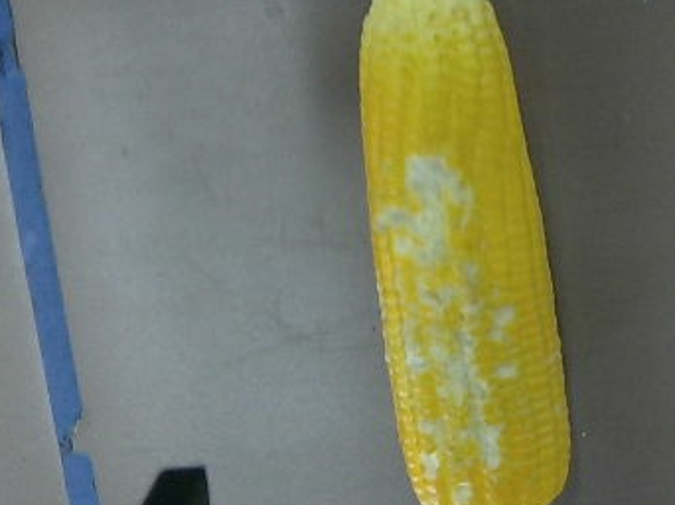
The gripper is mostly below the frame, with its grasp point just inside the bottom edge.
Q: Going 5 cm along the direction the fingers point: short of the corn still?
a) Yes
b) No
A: a)
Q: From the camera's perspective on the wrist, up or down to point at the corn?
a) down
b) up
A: b)
